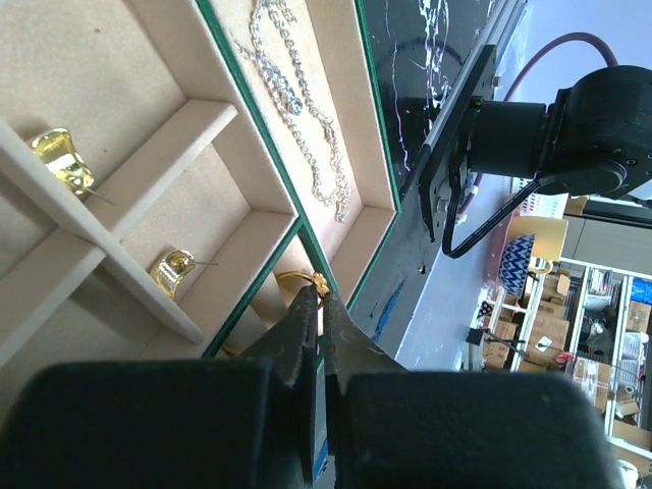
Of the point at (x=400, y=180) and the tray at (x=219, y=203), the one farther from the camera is the point at (x=400, y=180).
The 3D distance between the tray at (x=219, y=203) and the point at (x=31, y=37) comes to 60 mm.
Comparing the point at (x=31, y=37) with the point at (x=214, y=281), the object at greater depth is the point at (x=214, y=281).
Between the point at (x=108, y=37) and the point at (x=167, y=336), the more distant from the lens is the point at (x=167, y=336).
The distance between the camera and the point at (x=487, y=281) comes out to 756 mm.
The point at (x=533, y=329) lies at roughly 3401 mm from the camera.
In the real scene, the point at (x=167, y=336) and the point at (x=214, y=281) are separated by 20 mm, point to point.
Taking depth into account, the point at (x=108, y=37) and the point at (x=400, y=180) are 209 mm apart.
